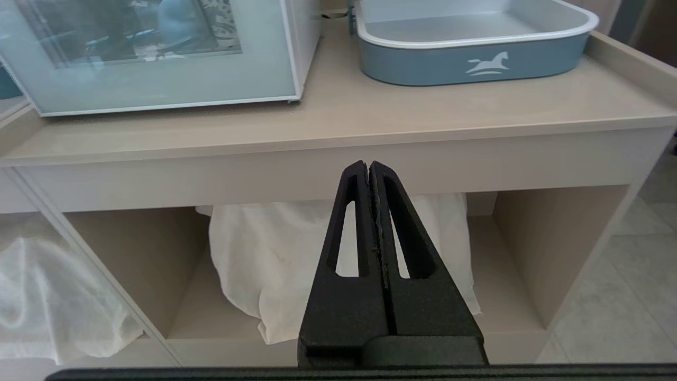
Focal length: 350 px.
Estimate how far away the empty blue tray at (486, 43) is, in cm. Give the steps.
Real span ≈ 31.3 cm
Endpoints: (358, 43), (586, 43)
Span in pixels = 586 − 358 = 228 px
Depth = focal length × real span ÷ span in pixels = 350 × 31.3 ÷ 228 = 48.0 cm
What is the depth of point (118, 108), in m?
0.472
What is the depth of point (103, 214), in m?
0.591
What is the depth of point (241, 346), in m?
0.760
